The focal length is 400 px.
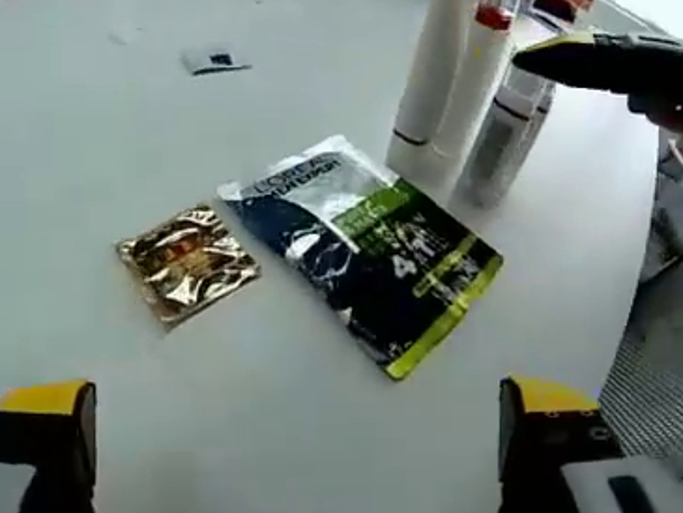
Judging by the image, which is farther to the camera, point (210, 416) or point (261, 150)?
point (261, 150)

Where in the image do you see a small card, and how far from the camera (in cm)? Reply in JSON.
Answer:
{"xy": [216, 60], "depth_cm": 36.2}

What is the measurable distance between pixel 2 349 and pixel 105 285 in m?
0.072

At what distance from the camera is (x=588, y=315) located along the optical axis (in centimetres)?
24.1

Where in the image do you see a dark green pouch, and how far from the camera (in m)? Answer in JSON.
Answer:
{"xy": [362, 249], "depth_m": 0.234}

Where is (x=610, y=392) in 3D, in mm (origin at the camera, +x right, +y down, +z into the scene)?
(178, 94, 204)

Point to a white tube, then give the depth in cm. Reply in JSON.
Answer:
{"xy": [442, 21], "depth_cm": 19.8}

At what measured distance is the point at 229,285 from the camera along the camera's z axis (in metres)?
0.206

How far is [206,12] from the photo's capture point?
465 mm

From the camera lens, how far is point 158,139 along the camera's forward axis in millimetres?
270

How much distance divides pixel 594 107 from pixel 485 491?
0.609 m

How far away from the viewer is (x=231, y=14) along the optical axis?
1.535 feet

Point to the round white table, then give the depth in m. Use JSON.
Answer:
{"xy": [8, 171], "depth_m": 0.217}

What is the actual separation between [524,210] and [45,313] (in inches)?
13.40

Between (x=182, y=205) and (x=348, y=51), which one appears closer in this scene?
(x=182, y=205)

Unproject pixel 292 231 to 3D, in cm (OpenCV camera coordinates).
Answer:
(-2.9, -1.5, 23.5)

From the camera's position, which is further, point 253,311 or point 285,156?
point 285,156

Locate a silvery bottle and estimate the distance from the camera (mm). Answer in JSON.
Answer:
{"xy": [500, 137], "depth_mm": 240}

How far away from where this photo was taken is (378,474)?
6.33 inches

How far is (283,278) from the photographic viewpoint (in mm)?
217

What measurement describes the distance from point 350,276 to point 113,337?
5.19 inches

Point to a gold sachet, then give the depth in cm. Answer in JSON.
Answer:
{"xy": [184, 261], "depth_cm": 20.9}

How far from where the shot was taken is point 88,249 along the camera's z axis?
198 mm
